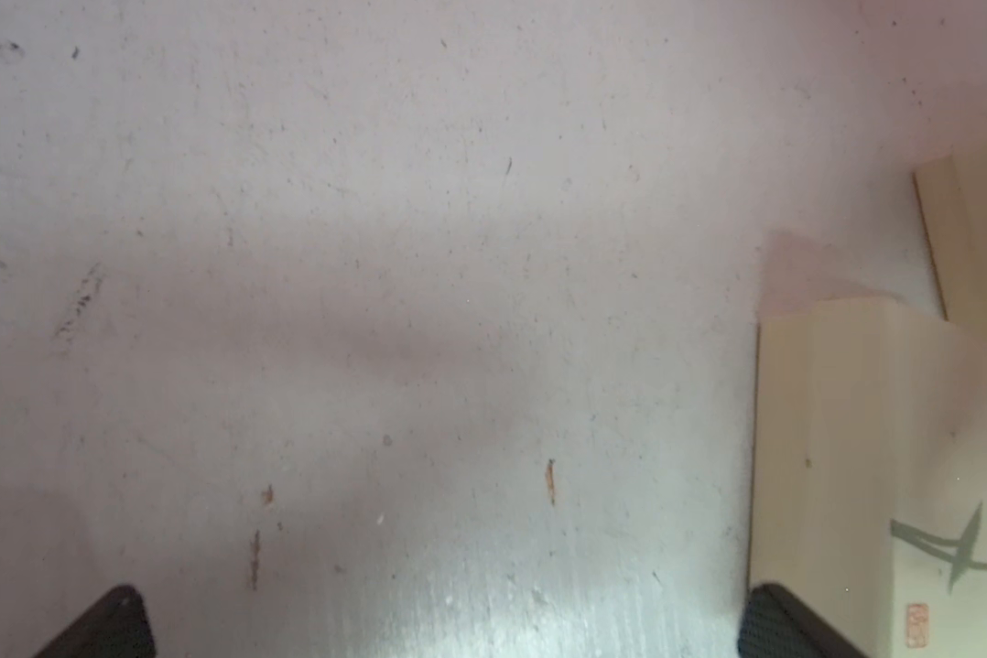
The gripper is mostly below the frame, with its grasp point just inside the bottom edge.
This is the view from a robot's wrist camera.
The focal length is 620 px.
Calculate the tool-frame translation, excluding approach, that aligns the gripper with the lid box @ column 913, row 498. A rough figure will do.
Move 0.11 m to the right and 0.02 m down.
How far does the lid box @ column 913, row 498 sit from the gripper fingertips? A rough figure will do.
Distance is 0.12 m.
